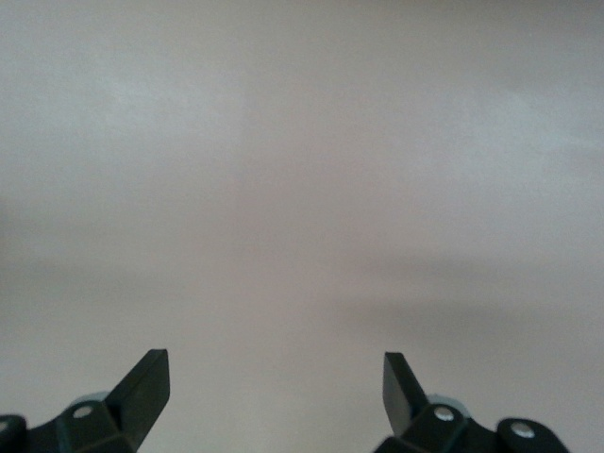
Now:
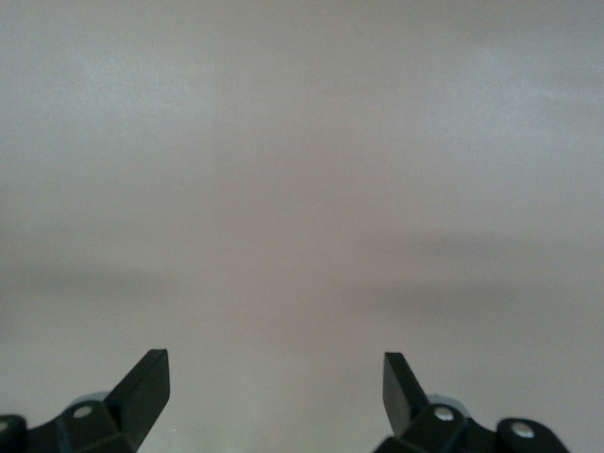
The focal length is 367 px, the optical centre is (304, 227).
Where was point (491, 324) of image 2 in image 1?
[509, 369]
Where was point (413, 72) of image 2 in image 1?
[443, 112]
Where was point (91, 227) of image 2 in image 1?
[104, 249]
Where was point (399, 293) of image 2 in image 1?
[417, 334]
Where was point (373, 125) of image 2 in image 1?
[400, 163]
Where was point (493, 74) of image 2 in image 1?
[521, 119]
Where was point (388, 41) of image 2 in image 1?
[419, 80]
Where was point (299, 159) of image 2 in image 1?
[323, 193]
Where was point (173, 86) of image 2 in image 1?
[200, 112]
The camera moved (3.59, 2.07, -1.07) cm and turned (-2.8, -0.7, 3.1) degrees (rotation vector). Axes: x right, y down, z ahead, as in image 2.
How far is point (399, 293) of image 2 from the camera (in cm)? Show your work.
Same point in image 1: (417, 334)
Lens distortion: small
Corrected for the turn = (417, 334) rotated by (2.8, 0.7, -3.1) degrees = (426, 309)
Shift in x = 426 - 399 = 27 px
Pixels from centre = 426 - 304 = 122 px
Depth = (focal length · move right - pixels from centre · move ahead) / shift = (367 · 3.59 - 122 · (-1.07)) / 27 = (1317.53 - (-130.54)) / 27 = 1448.07 / 27 = 53.6 cm
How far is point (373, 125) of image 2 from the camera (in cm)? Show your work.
Same point in image 1: (400, 163)
Lens distortion: small
Corrected for the turn = (400, 163) rotated by (2.8, 0.7, -3.1) degrees = (402, 139)
Shift in x = 402 - 373 = 29 px
Pixels from centre = 402 - 304 = 98 px
Depth = (focal length · move right - pixels from centre · move ahead) / shift = (367 · 3.59 - 98 · (-1.07)) / 29 = (1317.53 - (-104.86)) / 29 = 1422.39 / 29 = 49.0 cm
